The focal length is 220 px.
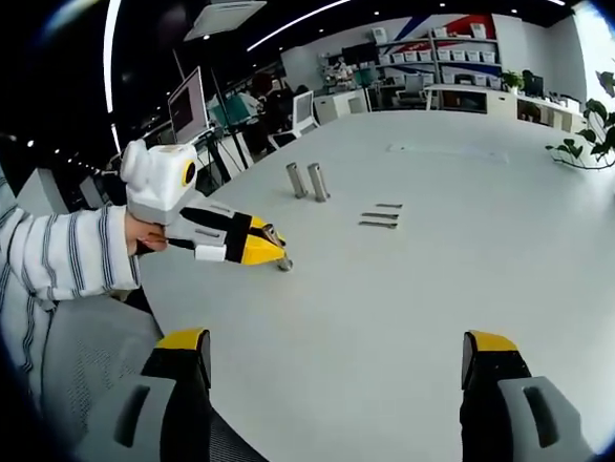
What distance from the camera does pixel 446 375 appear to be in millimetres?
116

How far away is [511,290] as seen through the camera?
140mm

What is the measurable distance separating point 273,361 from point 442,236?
0.751 ft

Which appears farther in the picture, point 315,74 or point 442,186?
point 315,74

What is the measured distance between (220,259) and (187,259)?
0.698ft

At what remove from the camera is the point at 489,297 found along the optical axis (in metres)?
0.15

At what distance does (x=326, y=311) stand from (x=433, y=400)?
0.13 metres

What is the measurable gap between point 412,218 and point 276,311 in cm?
20.6

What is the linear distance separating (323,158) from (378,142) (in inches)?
6.36

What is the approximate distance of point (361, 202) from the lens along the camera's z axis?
341 millimetres

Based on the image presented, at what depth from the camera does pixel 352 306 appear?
7.90 inches

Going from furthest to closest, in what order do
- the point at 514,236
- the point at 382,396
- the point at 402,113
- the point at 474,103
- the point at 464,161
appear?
the point at 474,103 → the point at 402,113 → the point at 464,161 → the point at 514,236 → the point at 382,396

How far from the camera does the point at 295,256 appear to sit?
28.4cm

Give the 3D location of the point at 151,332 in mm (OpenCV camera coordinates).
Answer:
(-242, 151, 251)

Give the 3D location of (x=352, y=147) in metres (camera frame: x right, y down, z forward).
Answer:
(0.121, -0.233, 0.579)

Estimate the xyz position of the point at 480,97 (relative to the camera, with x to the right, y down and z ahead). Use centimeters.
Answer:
(236.9, -192.9, 197.0)

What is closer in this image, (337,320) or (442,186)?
(337,320)

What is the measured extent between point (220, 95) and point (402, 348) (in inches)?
84.04

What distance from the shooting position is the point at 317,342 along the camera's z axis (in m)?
0.18

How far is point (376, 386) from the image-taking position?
13.2 cm

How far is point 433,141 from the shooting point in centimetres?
47.7

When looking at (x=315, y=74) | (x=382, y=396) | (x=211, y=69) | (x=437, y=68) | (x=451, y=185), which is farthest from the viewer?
(x=315, y=74)

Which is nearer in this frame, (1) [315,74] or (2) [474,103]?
(2) [474,103]
